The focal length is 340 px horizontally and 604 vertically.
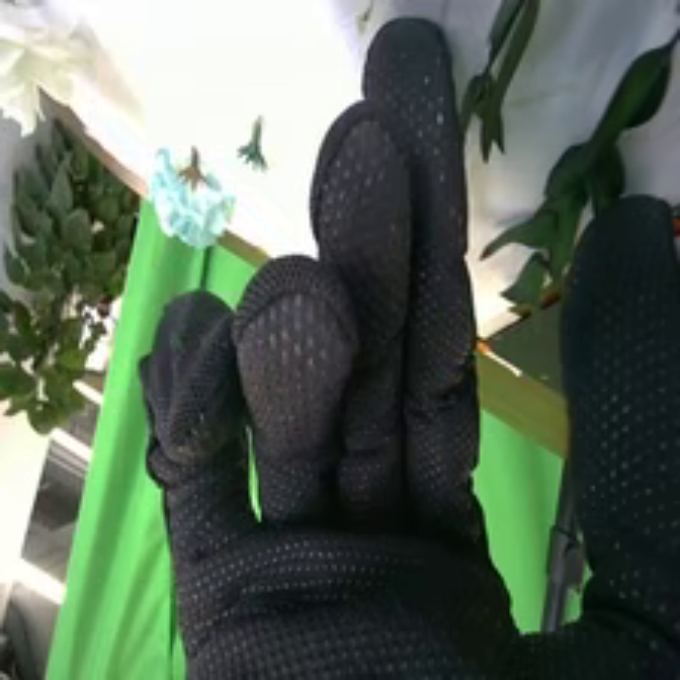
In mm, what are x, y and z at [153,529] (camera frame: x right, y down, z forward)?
(-632, 359, 1133)

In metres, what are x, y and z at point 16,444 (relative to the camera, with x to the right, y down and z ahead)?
(-2.449, 0.452, 2.552)

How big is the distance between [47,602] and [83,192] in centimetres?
182.4

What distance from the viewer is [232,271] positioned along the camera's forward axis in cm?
123.2

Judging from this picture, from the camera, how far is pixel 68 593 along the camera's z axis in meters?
1.120

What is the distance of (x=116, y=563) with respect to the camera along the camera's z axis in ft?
3.740

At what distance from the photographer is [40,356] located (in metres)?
2.336

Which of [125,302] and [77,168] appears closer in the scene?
[125,302]

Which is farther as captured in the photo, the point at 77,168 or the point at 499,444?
the point at 77,168

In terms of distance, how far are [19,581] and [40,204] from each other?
1.693 meters

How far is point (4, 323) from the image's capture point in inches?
85.75

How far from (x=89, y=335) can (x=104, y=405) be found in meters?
1.716

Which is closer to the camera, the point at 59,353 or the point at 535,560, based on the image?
the point at 535,560

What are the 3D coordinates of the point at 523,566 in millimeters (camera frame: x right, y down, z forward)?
(593, 423, 1121)

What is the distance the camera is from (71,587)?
44.19 inches

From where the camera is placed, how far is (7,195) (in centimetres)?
221.1

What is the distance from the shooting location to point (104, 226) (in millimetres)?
2423

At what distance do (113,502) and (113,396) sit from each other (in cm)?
20.2

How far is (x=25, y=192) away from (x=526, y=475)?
3008 mm

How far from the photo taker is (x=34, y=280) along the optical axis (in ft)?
7.238

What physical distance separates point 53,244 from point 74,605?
5.656ft
